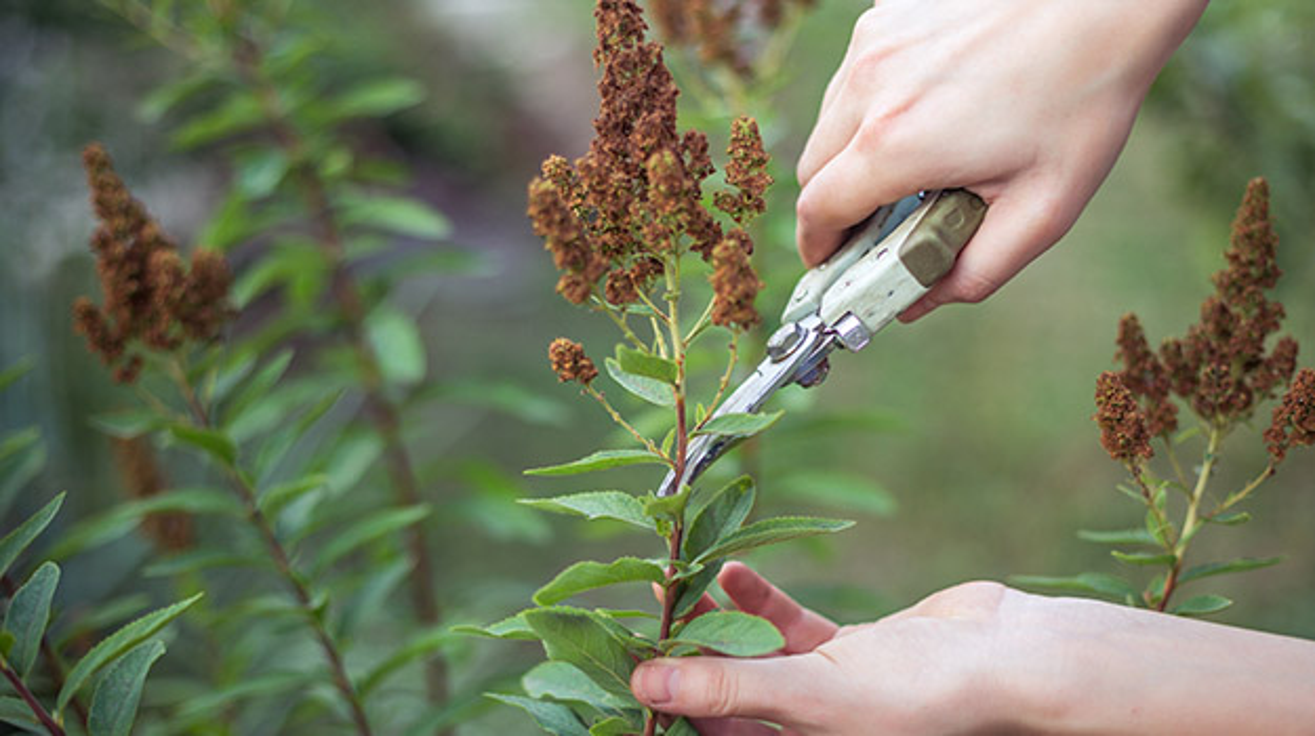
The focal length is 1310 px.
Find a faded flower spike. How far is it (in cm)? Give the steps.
Pixel: (144, 280)
Edges: (91, 146), (173, 350)
Apparent size = √((173 − 91)² + (350 − 146)²) = 220 px
Physical size ≈ 9.0 cm
Distance = focal length × physical size / apparent size = 1310 × 9.0 / 220 = 53.6 cm
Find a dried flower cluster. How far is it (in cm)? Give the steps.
Pixel: (1219, 337)
Edges: (1111, 453), (1267, 186)
Apparent size = √((1267 − 1111)² + (453 − 186)²) = 309 px
Physical size ≈ 10.4 cm
Distance = focal length × physical size / apparent size = 1310 × 10.4 / 309 = 44.1 cm
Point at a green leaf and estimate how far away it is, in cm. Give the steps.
Pixel: (771, 535)
Edges: (697, 558), (853, 522)
Apparent size = √((853 − 697)² + (558 − 522)²) = 160 px
Physical size ≈ 4.6 cm
Distance = focal length × physical size / apparent size = 1310 × 4.6 / 160 = 37.7 cm
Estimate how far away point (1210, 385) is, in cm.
44.0
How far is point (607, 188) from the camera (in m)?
0.377
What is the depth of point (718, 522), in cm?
40.2
